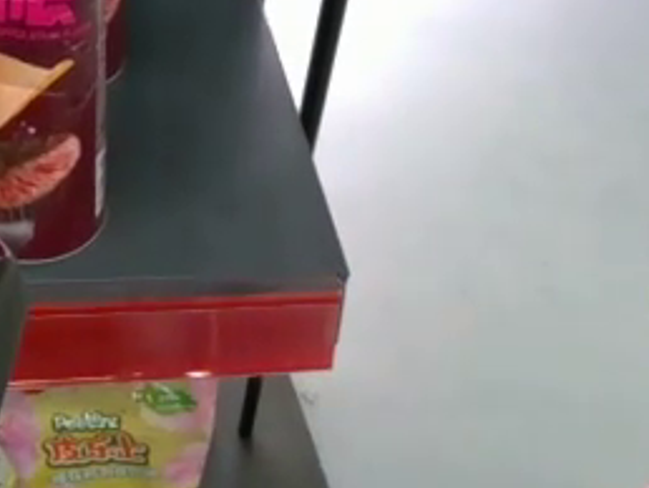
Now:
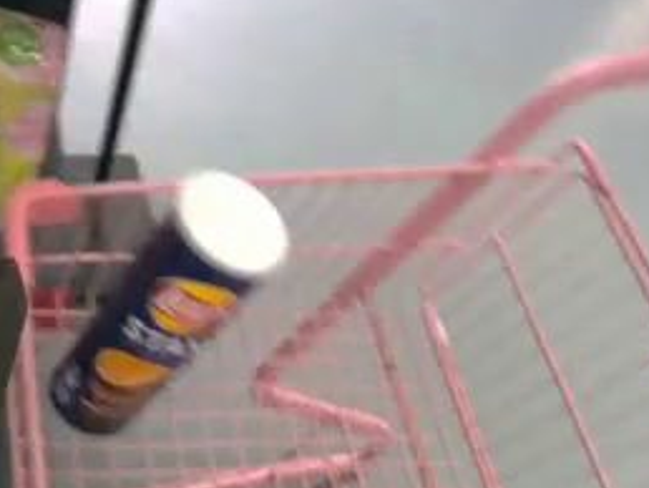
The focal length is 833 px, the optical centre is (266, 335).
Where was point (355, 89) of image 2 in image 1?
[499, 244]
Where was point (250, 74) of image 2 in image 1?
[388, 243]
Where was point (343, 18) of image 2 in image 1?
[478, 169]
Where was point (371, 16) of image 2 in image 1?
[507, 162]
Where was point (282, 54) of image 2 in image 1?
[420, 216]
